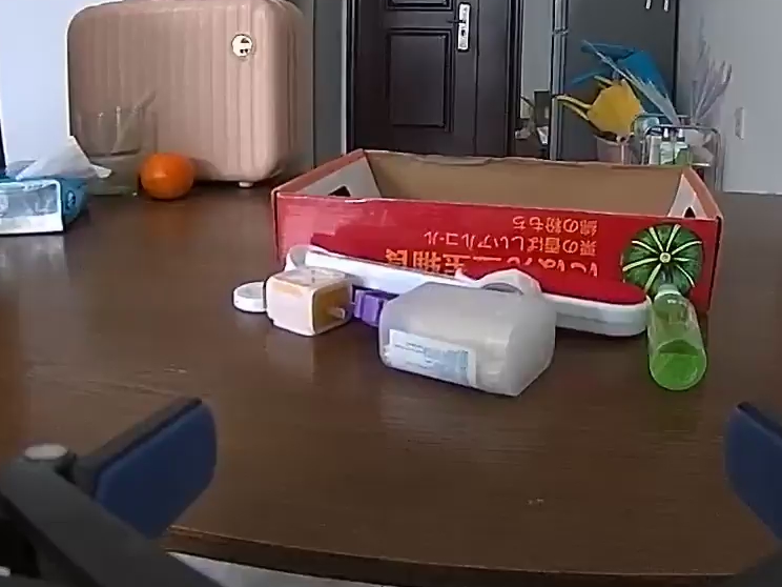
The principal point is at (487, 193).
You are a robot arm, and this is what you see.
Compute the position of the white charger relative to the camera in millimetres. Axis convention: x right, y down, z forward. (-103, 49, 481)
